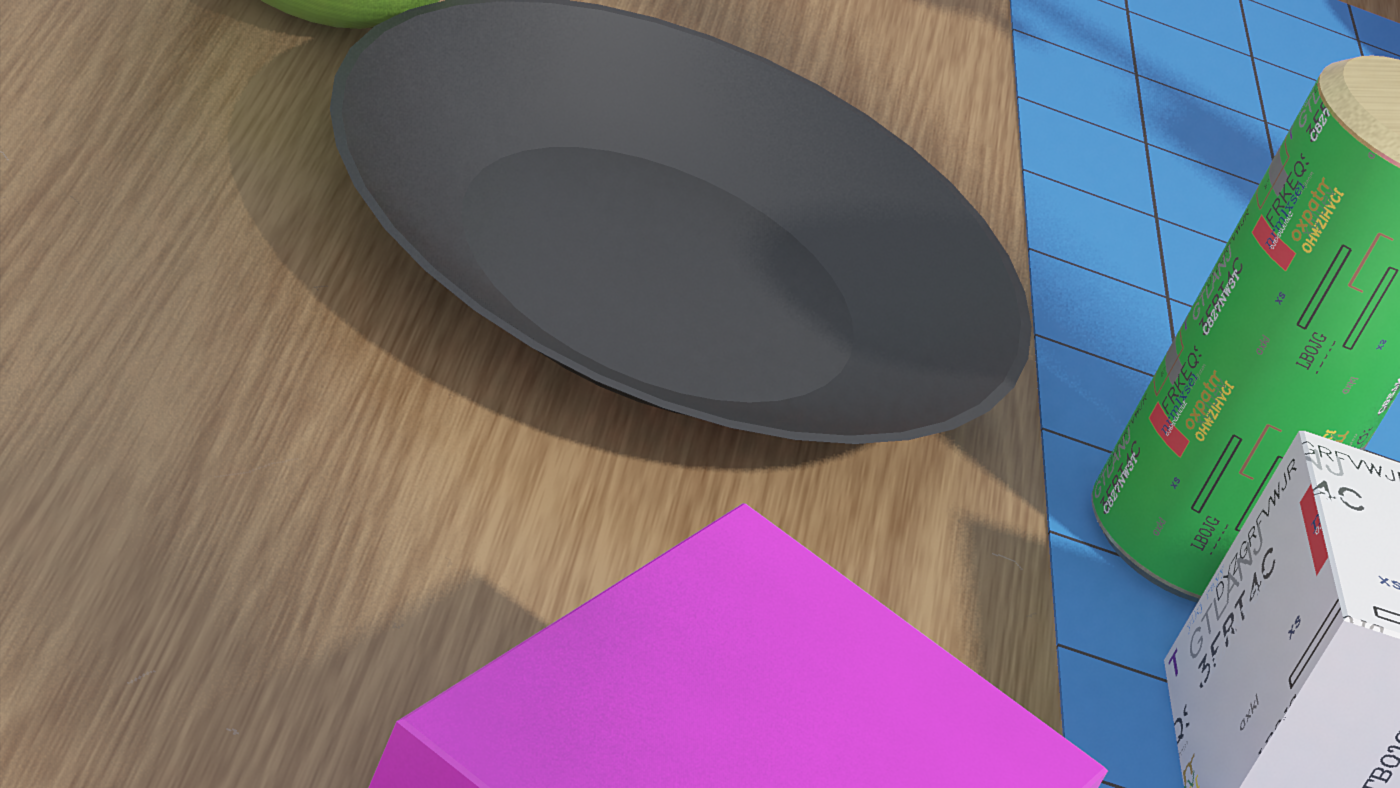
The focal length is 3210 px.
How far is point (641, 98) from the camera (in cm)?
87.0
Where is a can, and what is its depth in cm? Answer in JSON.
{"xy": [1271, 338], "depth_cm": 74.8}
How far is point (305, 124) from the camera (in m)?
0.82
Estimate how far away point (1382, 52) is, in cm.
111.7
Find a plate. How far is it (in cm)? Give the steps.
Location: (681, 220)
Edges: (347, 54), (1013, 387)
Apparent span = sqrt((1013 - 347)**2 + (387 - 54)**2) = 745 px
Actual span ~ 18.6 cm
Depth = focal length * actual span / apparent span = 3210 * 18.6 / 745 = 80.1 cm
